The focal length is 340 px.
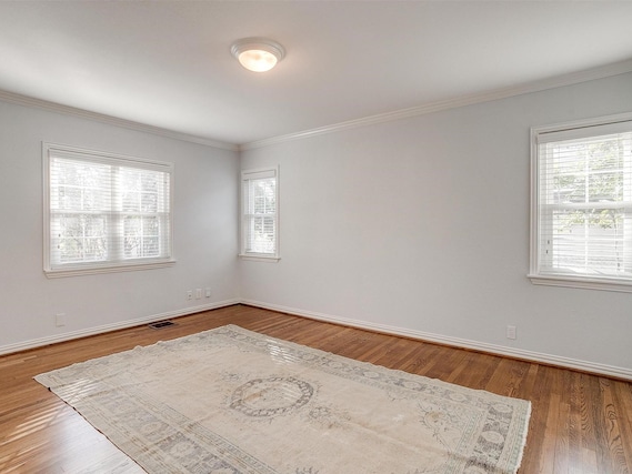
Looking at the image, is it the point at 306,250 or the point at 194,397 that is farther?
the point at 306,250

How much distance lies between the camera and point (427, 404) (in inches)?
97.7

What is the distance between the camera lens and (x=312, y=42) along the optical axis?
2510mm

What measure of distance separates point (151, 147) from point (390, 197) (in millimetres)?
3264

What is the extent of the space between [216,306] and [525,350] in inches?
165

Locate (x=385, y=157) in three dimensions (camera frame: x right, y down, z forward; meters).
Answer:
(0.85, -0.98, 4.21)

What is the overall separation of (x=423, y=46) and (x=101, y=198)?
3.88m

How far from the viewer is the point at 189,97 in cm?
354

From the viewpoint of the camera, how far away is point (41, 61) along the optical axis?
274 centimetres

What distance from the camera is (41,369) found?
305 cm

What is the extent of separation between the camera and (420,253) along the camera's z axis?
13.0ft

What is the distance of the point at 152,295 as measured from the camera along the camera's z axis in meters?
4.65

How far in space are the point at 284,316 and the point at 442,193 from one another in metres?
2.75

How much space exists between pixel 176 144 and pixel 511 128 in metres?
4.22

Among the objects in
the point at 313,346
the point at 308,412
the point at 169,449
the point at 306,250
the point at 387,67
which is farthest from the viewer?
the point at 306,250

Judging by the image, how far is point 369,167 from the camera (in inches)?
171

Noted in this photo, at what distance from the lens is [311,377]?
2912mm

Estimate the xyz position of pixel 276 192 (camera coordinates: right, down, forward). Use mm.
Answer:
(-624, -689, 5285)

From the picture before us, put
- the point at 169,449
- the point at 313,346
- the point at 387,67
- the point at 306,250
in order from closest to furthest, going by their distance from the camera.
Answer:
the point at 169,449 → the point at 387,67 → the point at 313,346 → the point at 306,250

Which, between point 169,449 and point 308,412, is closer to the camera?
point 169,449

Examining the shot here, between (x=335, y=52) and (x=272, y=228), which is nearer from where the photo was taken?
(x=335, y=52)

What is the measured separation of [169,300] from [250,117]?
2.79 meters

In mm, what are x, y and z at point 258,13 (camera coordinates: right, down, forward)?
(-370, -1425, 2172)
